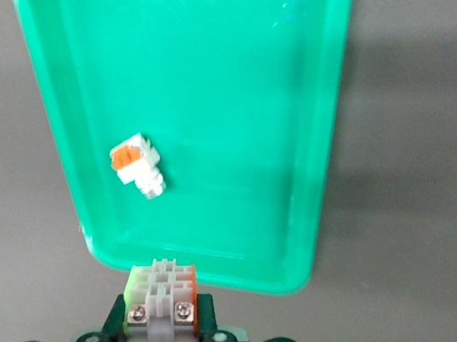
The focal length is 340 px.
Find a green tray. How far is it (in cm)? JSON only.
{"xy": [225, 76], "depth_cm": 29.0}
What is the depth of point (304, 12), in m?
0.249
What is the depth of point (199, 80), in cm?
29.9
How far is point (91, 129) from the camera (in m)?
0.360
